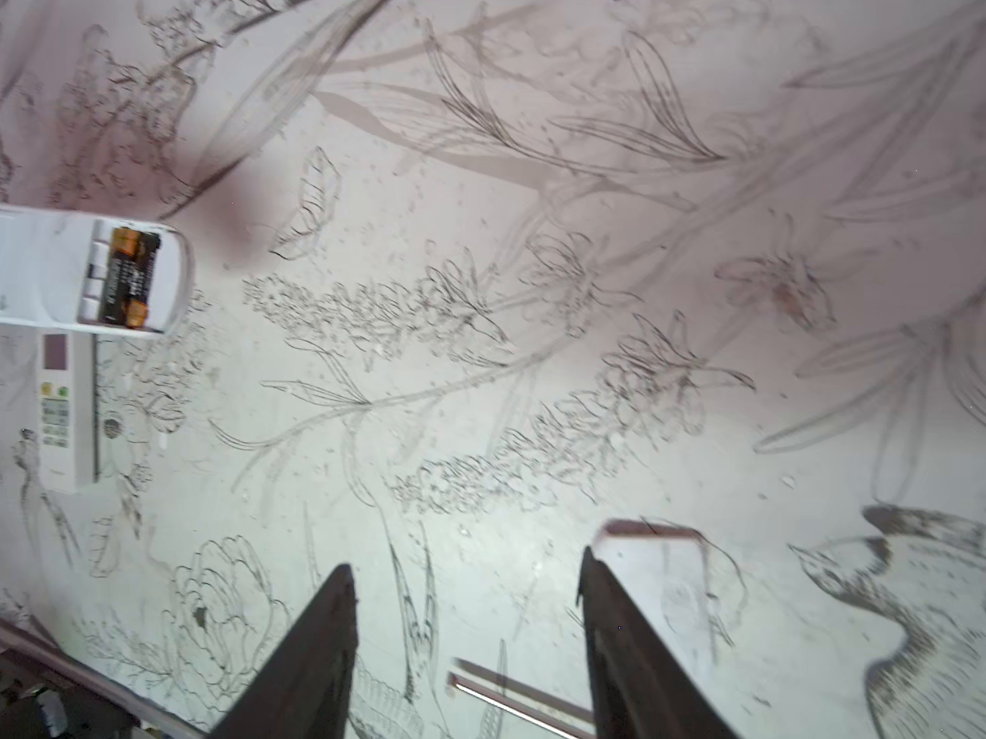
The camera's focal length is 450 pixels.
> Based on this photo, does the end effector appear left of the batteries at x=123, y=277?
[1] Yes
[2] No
2
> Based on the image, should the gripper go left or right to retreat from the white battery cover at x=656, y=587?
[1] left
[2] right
1
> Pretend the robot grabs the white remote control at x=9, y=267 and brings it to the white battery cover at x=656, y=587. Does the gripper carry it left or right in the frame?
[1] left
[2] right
2
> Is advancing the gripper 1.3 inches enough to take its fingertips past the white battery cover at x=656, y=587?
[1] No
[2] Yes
1
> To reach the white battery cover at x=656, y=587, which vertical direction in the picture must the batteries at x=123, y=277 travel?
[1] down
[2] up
1
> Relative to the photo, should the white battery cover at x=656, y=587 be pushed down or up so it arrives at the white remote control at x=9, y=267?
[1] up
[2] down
1
